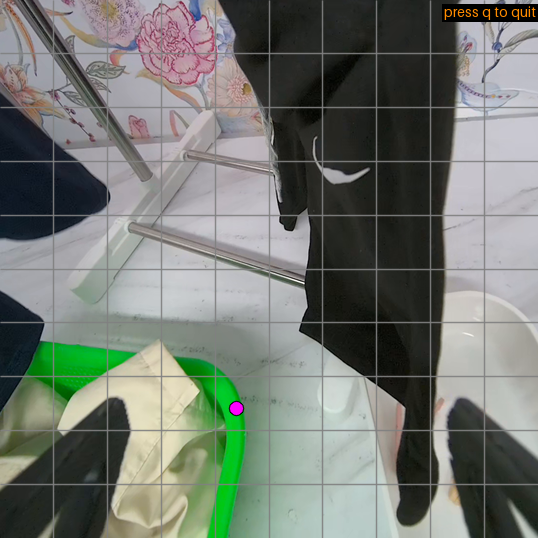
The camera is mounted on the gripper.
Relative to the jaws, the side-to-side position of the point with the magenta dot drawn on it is 1.7 in left.
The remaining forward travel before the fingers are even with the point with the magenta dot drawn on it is 4.8 in.
